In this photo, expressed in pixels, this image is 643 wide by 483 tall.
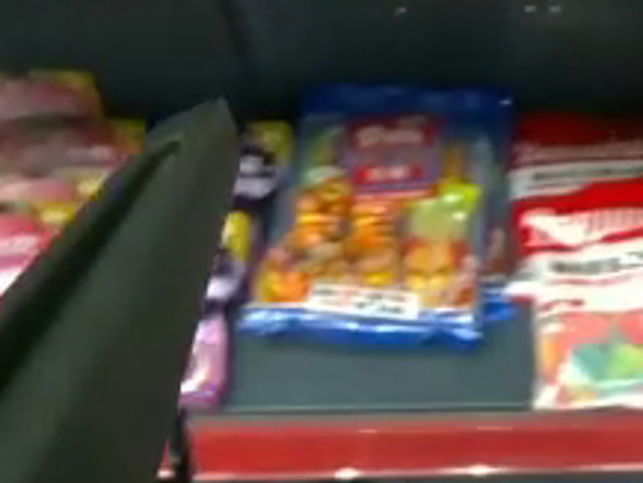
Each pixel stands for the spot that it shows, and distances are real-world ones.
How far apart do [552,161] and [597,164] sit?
37mm

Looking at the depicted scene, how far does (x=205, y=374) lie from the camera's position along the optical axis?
666 mm

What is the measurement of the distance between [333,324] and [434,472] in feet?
0.381

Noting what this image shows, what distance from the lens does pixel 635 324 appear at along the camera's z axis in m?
0.615

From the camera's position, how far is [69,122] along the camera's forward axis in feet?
2.774

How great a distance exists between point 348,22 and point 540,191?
0.661ft

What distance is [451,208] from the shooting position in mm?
691

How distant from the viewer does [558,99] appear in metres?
0.780

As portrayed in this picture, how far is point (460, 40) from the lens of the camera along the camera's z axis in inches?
29.66

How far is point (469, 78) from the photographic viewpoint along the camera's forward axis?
2.556ft

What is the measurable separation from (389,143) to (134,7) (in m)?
0.224

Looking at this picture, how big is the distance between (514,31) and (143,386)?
67.9 centimetres

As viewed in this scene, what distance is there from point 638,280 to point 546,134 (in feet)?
0.594

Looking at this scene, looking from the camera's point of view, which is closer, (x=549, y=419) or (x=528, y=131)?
(x=549, y=419)

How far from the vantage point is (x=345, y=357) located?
66.1 centimetres

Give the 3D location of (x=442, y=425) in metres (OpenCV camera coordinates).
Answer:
(0.079, 0.118, 0.626)

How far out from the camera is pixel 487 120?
0.751 meters

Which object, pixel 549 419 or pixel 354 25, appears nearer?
pixel 549 419

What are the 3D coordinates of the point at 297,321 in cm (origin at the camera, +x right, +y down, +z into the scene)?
(-1.2, 5.3, 66.2)

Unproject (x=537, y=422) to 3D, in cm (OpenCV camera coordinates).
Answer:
(13.8, 11.6, 61.2)
